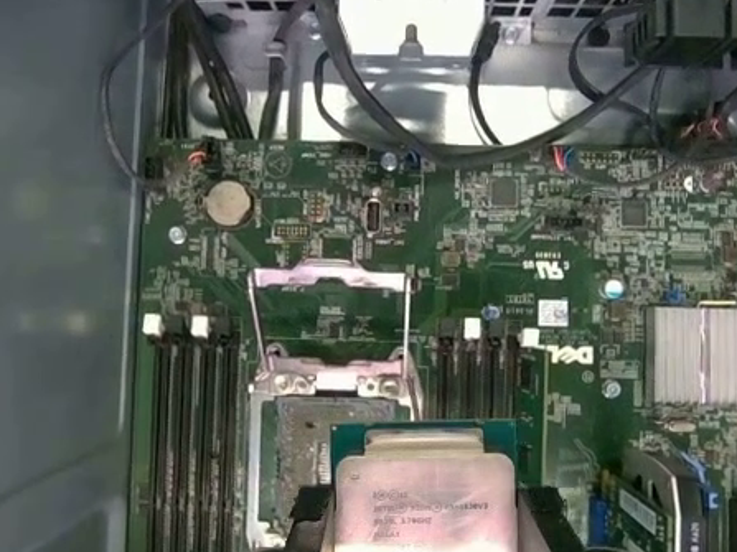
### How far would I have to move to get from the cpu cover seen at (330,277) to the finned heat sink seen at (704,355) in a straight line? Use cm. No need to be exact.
16 cm

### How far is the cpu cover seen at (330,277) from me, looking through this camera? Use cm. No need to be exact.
29 cm

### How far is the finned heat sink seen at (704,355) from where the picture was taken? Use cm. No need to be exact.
27 cm

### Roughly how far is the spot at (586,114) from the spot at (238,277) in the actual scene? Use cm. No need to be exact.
17 cm

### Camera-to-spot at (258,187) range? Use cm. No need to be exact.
30 cm

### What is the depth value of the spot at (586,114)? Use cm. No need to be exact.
27 cm

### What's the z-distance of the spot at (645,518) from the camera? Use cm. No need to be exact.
23 cm

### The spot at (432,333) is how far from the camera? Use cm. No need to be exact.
29 cm

